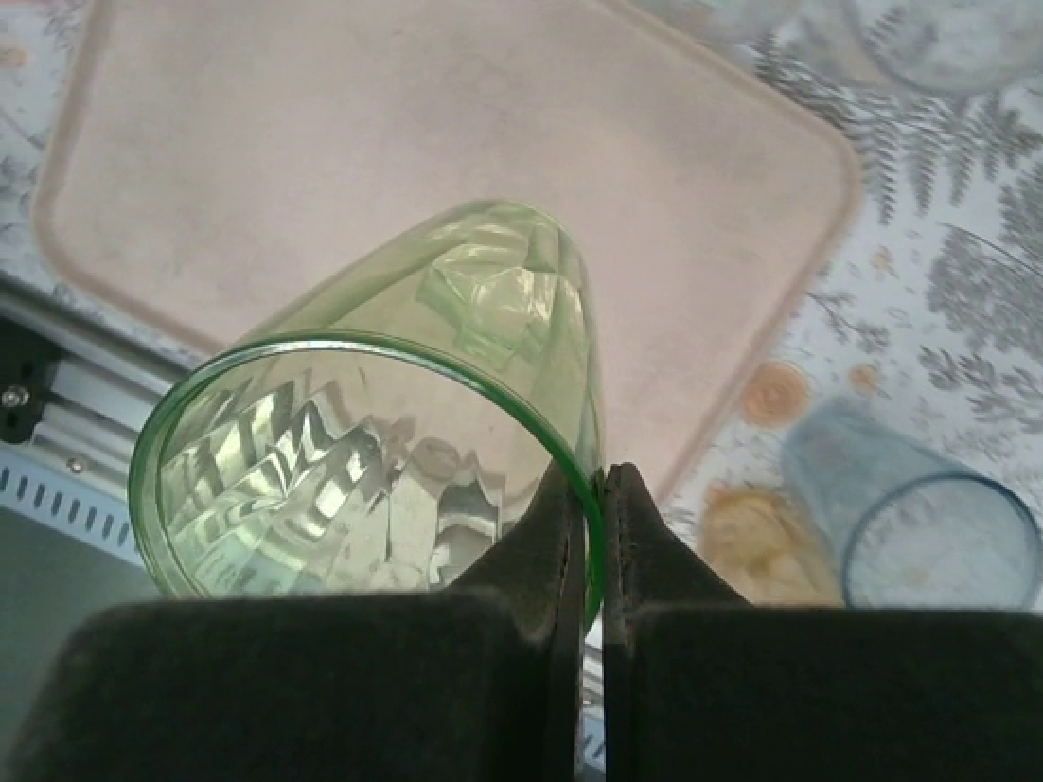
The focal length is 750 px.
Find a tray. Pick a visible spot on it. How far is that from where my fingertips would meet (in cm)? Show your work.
Where the fingertips would meet: pixel (600, 475), depth ~ 14.9 cm
Tray: pixel (288, 93), depth ~ 37.9 cm
Ahead = object depth - fingertip depth = 37.9 - 14.9 = 23.0 cm
Right of the fingertips ~ -16.3 cm
Down from the fingertips ~ -16.5 cm
Straight-line distance = sqrt(ahead**2 + right**2 + down**2) = sqrt(23.0**2 + (-16.3)**2 + (-16.5)**2) = 32.7 cm
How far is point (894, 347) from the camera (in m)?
0.415
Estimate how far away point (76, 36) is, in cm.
37.4
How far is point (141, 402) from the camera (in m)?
0.439
